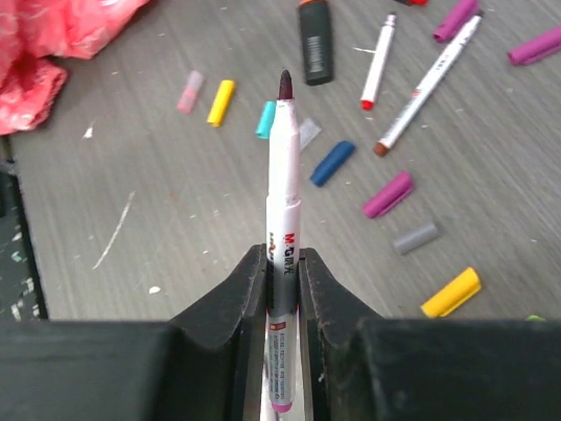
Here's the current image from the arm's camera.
Estimate how far from the lens the spot at pixel (411, 143) is.
About 304 mm
When you look at this picture and think about how far things are from the camera, which would you say is nearer, the spot at pixel (313, 10) or the spot at pixel (487, 219)?
The spot at pixel (487, 219)
i need the depth for the spot at pixel (224, 55)
About 388 mm
Compute the depth of the spot at pixel (472, 0) in camera coordinates.
About 302 mm
i need the depth for the spot at pixel (289, 352)
About 137 mm
If you stretched a string from the spot at pixel (487, 219) straight to the spot at pixel (224, 55), how long would it be?
About 272 mm
